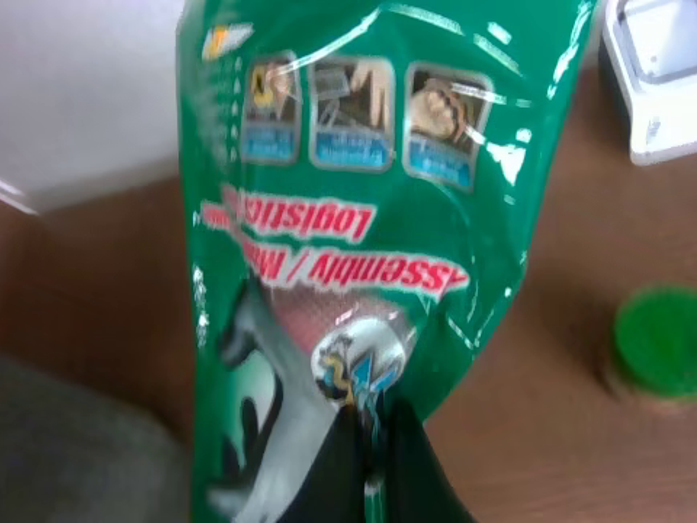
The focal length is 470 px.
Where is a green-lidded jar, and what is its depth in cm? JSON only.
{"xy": [675, 349], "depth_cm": 28.0}
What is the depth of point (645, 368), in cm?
28.0
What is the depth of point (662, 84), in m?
0.383
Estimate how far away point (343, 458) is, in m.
0.070
